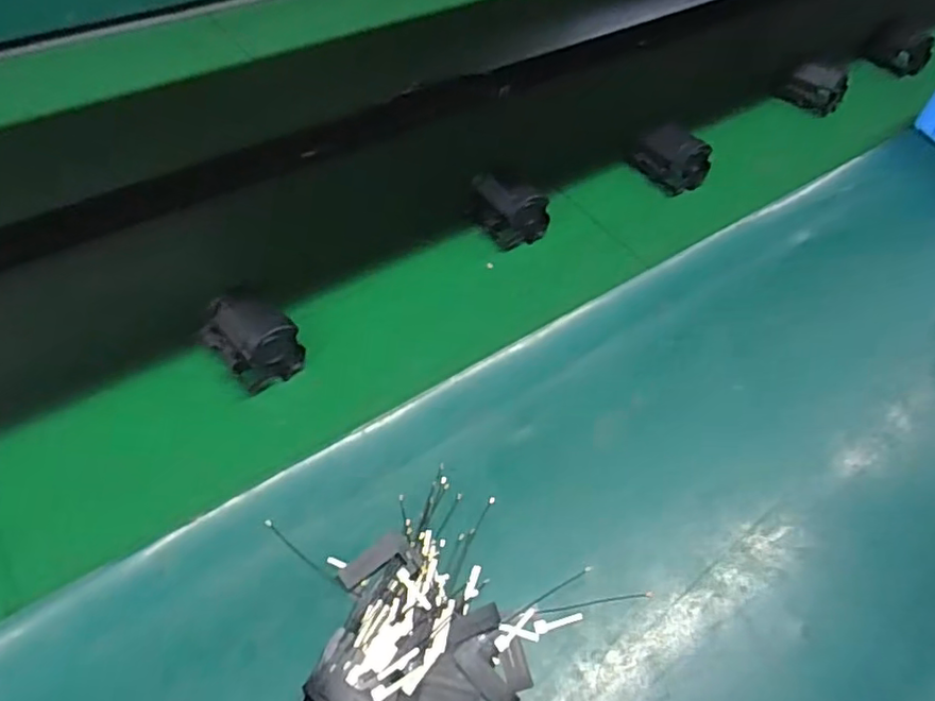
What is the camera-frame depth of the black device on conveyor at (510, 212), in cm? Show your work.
Opposite edges: (474, 212), (548, 212)
Actual size across the line of sight: about 6.5 cm
Size in pixels = 548 - 474 = 74 px
Focal length: about 650 px
Distance from the camera = focal length * actual size / size in pixels = 650 * 6.5 / 74 = 57.1 cm
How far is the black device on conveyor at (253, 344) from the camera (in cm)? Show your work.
Opposite edges: (219, 297), (290, 378)
Actual size across the line of sight: about 7.8 cm
Size in pixels = sqrt((290 - 219)^2 + (378 - 297)^2) = 108 px
Distance from the camera = focal length * actual size / size in pixels = 650 * 7.8 / 108 = 46.9 cm
